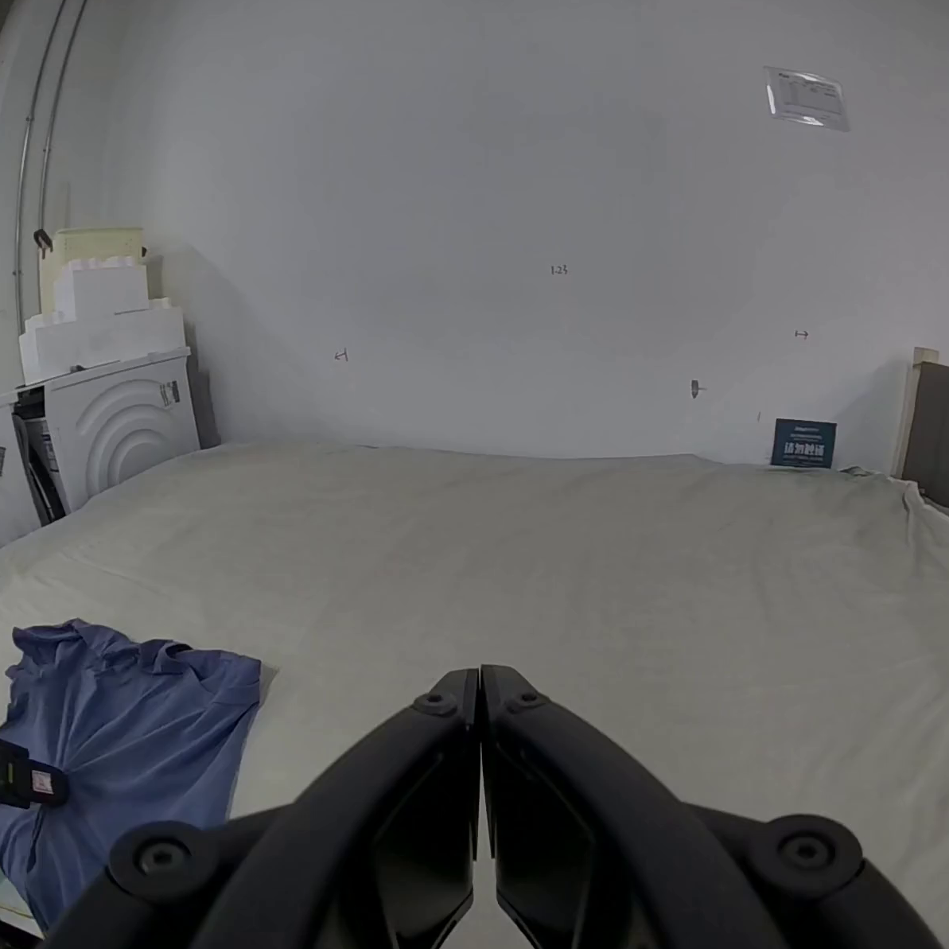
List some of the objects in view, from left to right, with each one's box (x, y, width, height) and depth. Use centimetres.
- white washing machine: [32, 347, 168, 164], 102.1 cm
- dark blue box: [771, 419, 65, 49], 98.7 cm

